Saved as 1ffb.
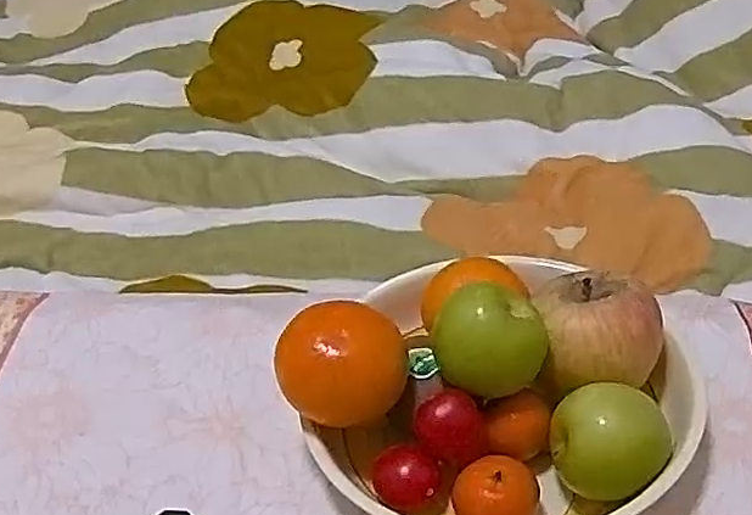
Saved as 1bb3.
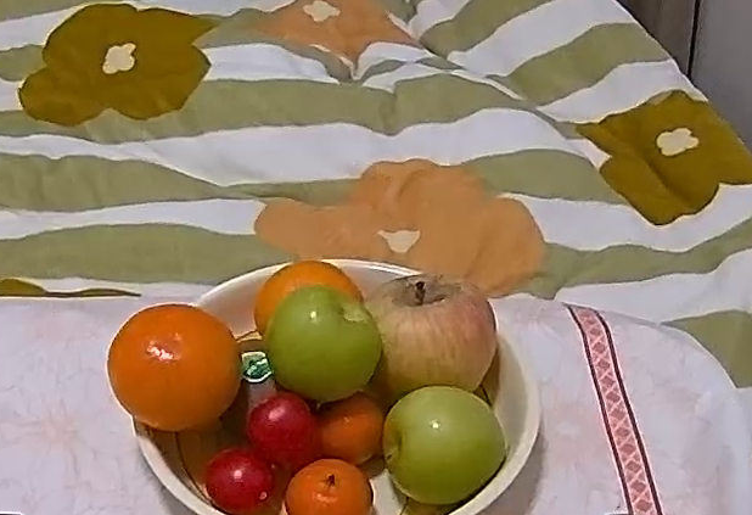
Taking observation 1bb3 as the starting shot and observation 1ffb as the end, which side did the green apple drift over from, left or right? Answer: left
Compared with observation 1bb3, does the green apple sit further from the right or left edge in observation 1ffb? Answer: left
